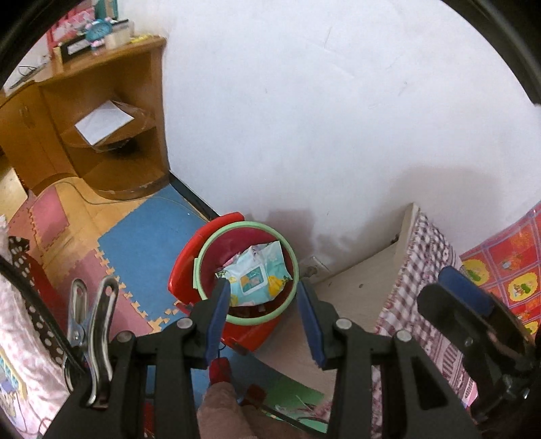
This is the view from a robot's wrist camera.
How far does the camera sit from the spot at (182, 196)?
About 41.4 inches.
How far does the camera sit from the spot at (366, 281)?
About 16.2 inches.
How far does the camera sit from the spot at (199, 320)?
About 3.3 inches.
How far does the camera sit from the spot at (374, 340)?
About 2.6 inches.
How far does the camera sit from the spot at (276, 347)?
About 21.9 inches.
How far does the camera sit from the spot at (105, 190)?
About 33.3 inches.
